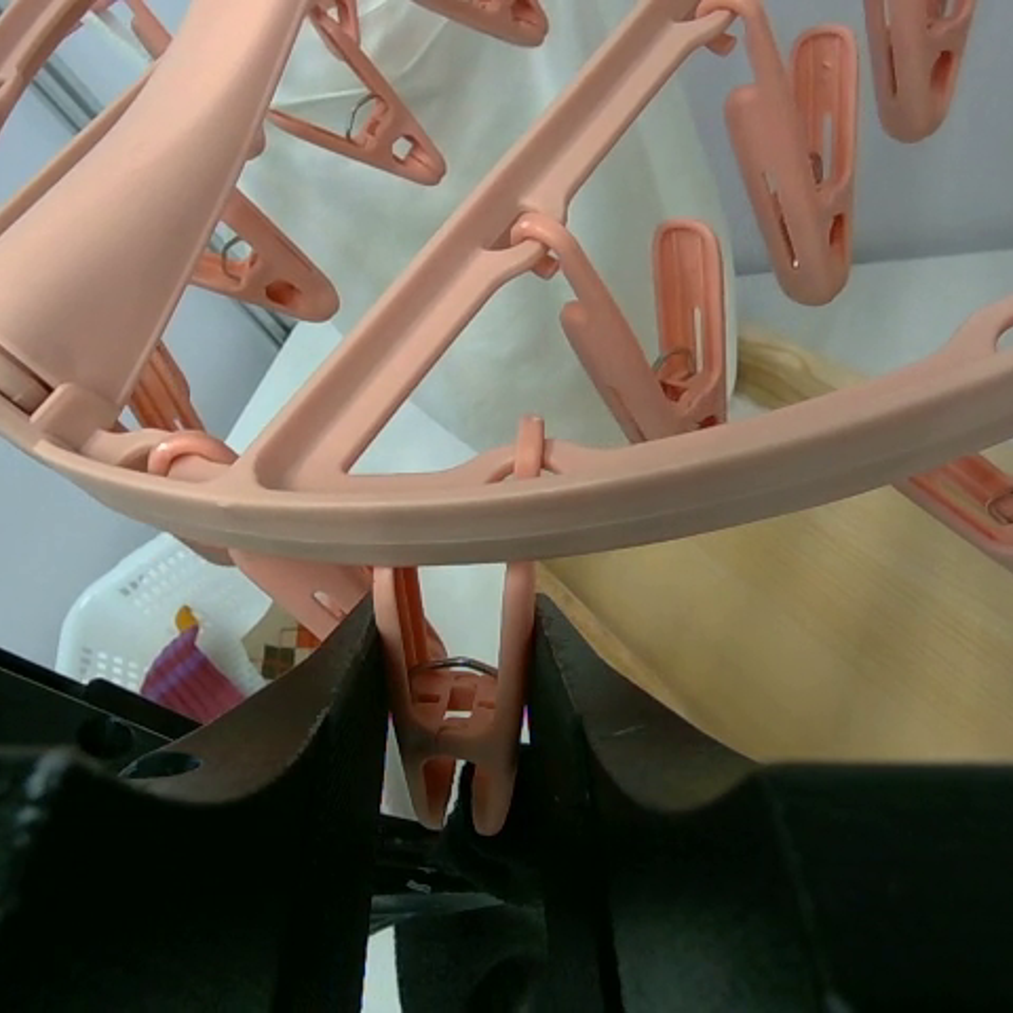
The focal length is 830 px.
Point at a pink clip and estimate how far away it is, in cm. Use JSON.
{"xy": [790, 121], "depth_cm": 17.3}
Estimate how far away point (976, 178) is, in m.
0.55
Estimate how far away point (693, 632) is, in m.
0.52
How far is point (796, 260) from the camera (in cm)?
19.1
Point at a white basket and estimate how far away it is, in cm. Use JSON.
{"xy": [119, 623], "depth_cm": 71.7}
